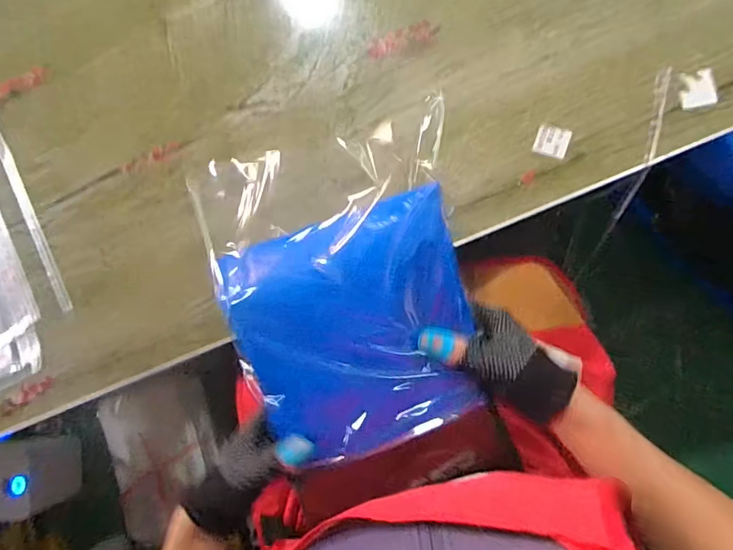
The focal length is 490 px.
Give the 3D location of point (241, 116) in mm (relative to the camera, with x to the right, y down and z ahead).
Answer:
(-132, -166, 513)

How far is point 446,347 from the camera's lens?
382 mm

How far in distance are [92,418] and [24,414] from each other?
494 mm

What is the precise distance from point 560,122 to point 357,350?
0.295 metres

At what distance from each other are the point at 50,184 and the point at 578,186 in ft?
1.782

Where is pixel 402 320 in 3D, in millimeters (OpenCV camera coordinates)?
(29, 36, 389)

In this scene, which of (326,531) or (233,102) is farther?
(233,102)

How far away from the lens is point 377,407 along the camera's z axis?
394mm

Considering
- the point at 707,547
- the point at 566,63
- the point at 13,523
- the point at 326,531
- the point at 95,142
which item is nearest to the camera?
the point at 326,531

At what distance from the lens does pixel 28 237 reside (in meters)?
0.520

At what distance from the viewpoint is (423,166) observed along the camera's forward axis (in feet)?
1.369

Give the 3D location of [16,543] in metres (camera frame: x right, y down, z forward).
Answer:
(-0.628, 0.482, 0.866)

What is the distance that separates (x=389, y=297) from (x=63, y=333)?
36.1 cm

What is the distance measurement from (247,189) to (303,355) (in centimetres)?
14.9

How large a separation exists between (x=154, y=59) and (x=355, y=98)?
233 mm

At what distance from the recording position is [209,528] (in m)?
0.401

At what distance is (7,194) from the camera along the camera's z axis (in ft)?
1.764

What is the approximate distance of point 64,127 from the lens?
1.751ft

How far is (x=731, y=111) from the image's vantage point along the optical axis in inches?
17.95

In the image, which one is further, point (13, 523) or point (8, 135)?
point (13, 523)

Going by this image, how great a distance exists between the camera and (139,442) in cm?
91.7

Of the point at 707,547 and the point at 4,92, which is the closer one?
the point at 707,547

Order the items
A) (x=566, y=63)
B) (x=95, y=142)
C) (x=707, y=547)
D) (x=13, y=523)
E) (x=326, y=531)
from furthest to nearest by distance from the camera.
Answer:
1. (x=13, y=523)
2. (x=95, y=142)
3. (x=566, y=63)
4. (x=707, y=547)
5. (x=326, y=531)
